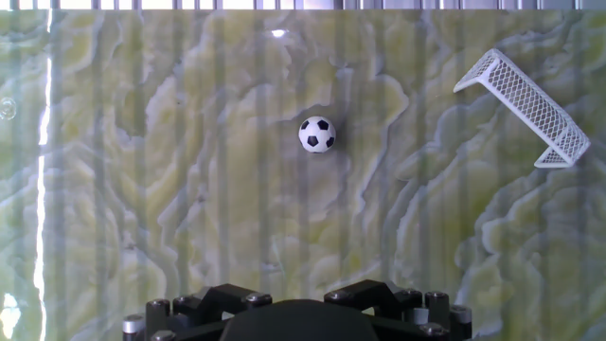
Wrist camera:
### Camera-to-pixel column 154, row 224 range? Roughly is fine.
about 17 in

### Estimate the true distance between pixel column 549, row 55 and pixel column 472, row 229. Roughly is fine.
about 8 in

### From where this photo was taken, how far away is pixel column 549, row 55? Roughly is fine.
about 17 in

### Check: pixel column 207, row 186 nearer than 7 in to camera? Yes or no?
no

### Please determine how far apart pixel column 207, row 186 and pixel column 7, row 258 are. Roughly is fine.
about 8 in

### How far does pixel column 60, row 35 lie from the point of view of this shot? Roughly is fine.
about 17 in

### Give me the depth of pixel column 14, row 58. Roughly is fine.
about 17 in

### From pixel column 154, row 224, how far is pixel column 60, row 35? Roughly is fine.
about 8 in

